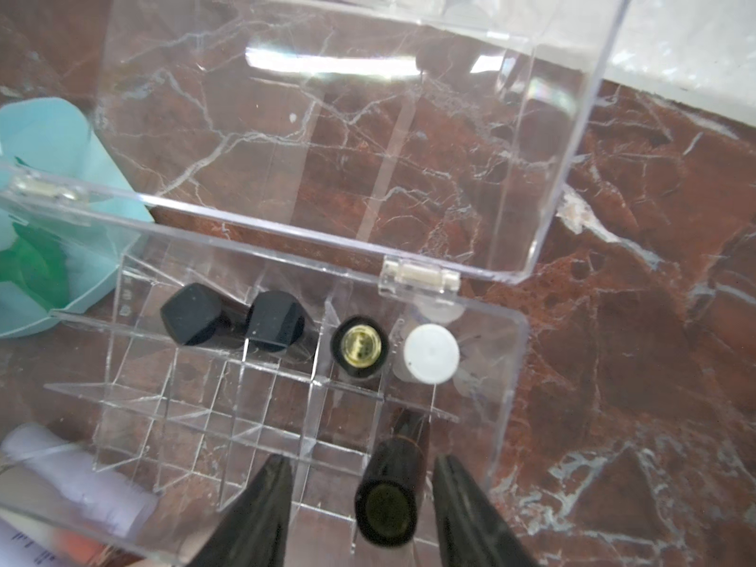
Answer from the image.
sideways and vertical correction to aim the gripper at the dark lipstick near (387, 500)? 0.7 centimetres right, 0.4 centimetres down
